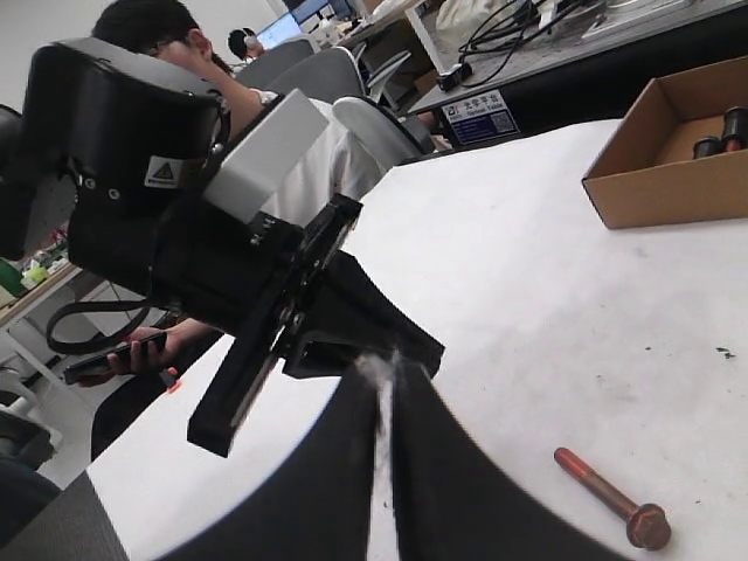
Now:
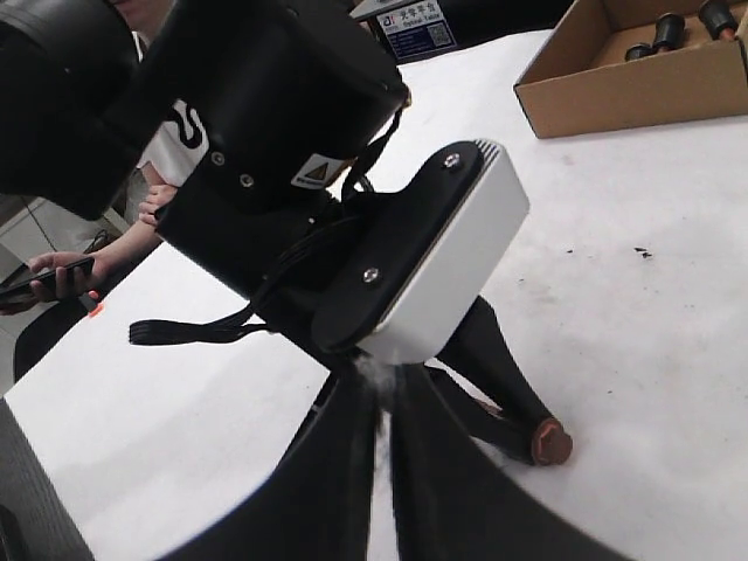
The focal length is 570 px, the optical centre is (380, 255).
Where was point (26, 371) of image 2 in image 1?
[105, 446]
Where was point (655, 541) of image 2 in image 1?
out of view
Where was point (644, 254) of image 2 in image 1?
[726, 354]
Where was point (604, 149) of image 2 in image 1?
[678, 241]
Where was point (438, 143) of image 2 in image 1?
[506, 229]
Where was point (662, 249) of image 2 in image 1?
[742, 350]
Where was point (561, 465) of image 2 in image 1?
out of view
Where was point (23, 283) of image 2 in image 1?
[101, 356]
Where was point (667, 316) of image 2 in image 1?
out of view
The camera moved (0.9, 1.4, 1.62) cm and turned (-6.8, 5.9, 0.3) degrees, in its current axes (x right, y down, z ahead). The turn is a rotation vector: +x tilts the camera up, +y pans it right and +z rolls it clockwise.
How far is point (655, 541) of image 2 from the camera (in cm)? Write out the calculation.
Match in image 1: out of view, so can't triangulate
Depth by eye ≈ 20.3 cm
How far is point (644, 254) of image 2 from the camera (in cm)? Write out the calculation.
Match in image 1: (726, 354)
Lens distortion: small
With the camera's turn undone = (726, 354) rotated by (6.8, -5.9, -0.3) degrees = (647, 280)
Disparity in y = 280 − 254 = 26 px
Pixels from centre = 280 − 255 = 25 px
Depth = (focal length × move down − pixels from centre × move ahead) / disparity = (570 × 1.4 − 25 × 1.62) / 26 = (798 − 40.5) / 26 = 757.5 / 26 = 29.1 cm
